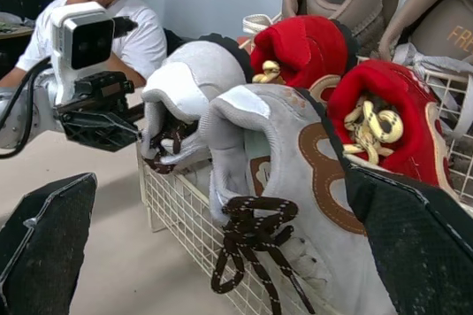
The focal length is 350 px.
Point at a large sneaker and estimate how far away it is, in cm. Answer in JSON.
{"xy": [279, 204], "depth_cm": 14.9}
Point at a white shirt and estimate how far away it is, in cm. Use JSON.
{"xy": [142, 49], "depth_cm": 91.6}
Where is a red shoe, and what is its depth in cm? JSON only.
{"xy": [398, 138], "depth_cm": 17.5}
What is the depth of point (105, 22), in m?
0.279
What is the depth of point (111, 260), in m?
0.321
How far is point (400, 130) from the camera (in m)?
0.168
